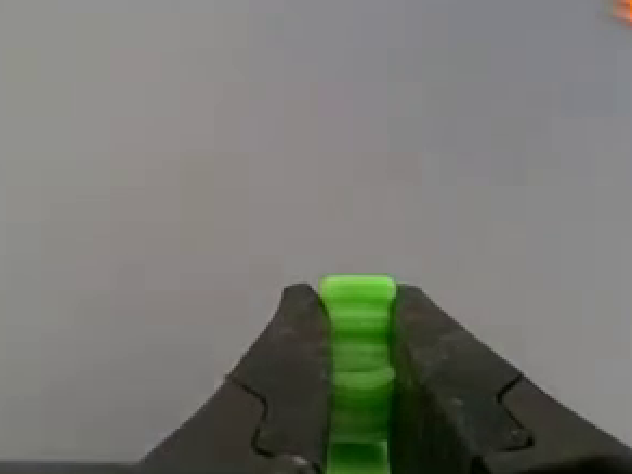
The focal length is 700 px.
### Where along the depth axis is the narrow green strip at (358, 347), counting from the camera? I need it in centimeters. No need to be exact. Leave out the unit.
9

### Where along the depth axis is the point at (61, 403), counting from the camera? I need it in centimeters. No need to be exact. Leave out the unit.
18

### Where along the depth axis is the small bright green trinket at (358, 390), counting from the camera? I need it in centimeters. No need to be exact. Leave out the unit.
9

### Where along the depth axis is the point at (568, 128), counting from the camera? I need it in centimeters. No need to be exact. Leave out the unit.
26

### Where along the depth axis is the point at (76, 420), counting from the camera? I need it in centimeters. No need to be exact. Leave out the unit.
18

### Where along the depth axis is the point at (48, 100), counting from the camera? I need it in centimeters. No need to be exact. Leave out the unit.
20

